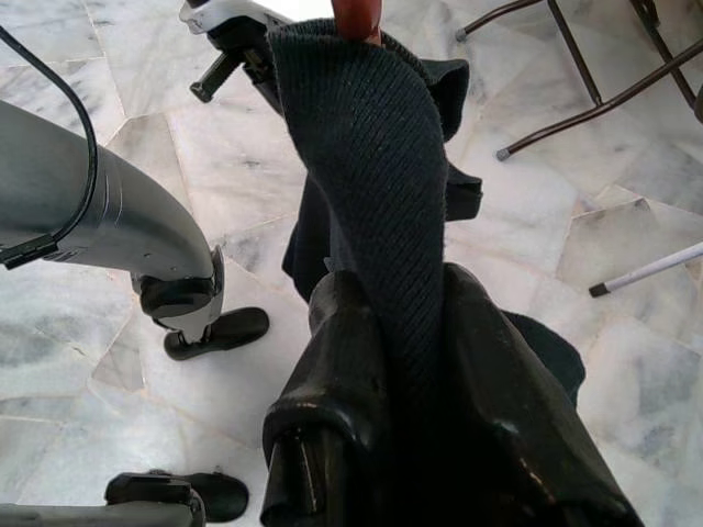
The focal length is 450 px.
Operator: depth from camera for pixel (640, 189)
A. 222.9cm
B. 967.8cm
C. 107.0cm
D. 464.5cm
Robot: C
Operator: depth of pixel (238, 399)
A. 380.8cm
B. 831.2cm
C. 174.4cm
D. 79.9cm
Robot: D
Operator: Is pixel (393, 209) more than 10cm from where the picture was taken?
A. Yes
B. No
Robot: B
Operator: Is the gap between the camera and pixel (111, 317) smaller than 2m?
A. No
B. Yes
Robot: B
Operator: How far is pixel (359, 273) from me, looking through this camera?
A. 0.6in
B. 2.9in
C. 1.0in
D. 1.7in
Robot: B
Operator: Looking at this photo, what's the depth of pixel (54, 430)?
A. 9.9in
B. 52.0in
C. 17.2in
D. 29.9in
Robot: D
